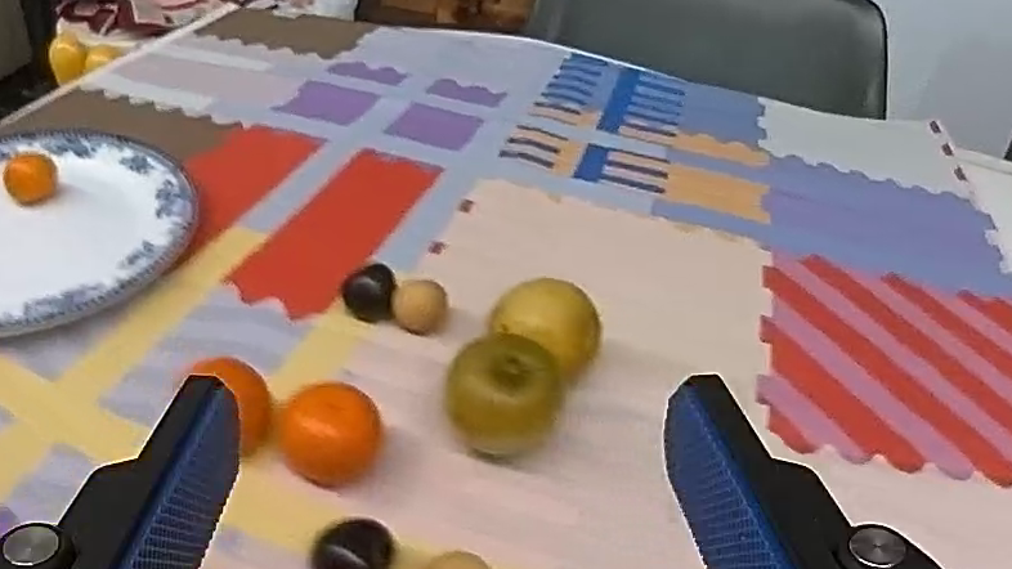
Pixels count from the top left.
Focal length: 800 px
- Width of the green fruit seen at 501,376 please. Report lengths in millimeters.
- around 45 millimeters
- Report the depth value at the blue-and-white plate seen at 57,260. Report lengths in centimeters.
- around 39.8 centimeters
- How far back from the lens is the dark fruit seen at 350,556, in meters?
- around 0.242 meters
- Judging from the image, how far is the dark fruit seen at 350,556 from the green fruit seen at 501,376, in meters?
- around 0.092 meters
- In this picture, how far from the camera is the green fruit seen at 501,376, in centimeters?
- around 29.8 centimeters
